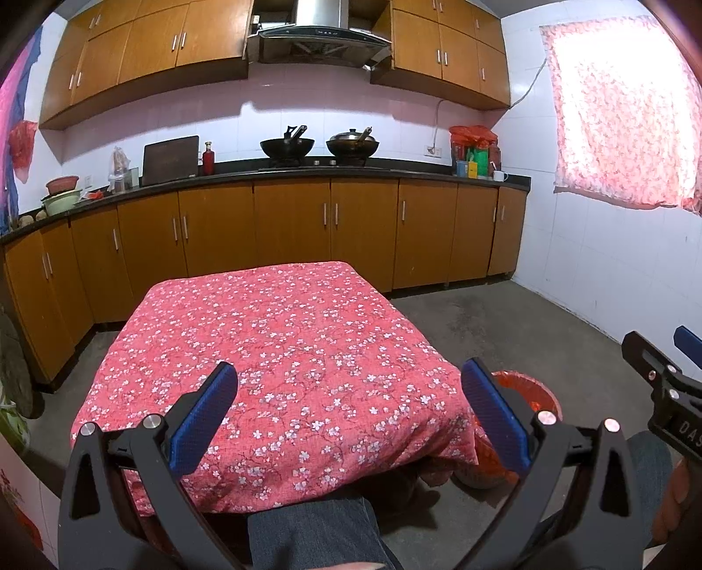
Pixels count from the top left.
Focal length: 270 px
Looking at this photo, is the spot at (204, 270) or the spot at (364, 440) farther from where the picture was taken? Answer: spot at (204, 270)
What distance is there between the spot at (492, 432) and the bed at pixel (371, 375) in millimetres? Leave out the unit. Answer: bed not visible
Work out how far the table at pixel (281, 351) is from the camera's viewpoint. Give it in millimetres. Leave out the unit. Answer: 386
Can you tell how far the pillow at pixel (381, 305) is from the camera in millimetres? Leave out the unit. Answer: not in frame
